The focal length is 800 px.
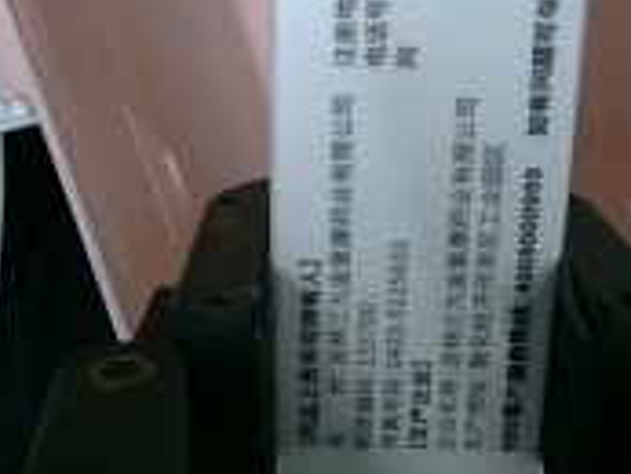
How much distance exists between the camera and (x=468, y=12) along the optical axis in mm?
78

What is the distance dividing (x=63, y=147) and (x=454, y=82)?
12.6 cm

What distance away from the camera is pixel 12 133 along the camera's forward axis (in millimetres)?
381

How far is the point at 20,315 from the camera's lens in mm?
400

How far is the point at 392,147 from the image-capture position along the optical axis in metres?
0.082

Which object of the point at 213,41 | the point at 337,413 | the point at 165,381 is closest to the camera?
the point at 165,381

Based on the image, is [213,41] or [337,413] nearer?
[337,413]

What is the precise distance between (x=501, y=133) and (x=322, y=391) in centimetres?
3.4

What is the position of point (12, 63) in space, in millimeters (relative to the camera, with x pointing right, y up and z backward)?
(-68, 39, -176)

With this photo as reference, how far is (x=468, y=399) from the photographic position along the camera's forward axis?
89 mm

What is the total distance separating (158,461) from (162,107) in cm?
25.5

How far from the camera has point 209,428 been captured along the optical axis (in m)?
0.079

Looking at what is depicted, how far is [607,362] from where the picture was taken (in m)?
0.076

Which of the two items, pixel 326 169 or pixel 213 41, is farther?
pixel 213 41

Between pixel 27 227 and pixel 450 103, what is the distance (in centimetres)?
35.2

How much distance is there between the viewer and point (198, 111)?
30.5 centimetres

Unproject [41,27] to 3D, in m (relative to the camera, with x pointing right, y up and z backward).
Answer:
(-0.065, 0.050, -0.186)

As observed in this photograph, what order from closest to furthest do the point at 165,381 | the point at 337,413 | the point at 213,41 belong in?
1. the point at 165,381
2. the point at 337,413
3. the point at 213,41

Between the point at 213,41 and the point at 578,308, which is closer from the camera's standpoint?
the point at 578,308

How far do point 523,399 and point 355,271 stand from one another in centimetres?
2.4

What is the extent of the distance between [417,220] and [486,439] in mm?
27

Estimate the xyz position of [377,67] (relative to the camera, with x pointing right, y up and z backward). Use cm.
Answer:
(0.6, 1.7, -8.0)

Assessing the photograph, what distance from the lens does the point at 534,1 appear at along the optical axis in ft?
0.253
